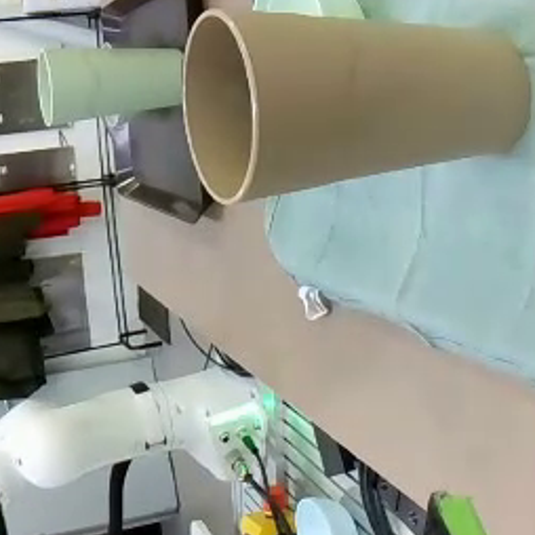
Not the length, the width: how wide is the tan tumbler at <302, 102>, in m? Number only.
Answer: 0.069
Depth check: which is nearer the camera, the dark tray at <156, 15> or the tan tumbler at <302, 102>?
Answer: tan tumbler
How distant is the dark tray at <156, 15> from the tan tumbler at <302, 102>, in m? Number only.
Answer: 0.655
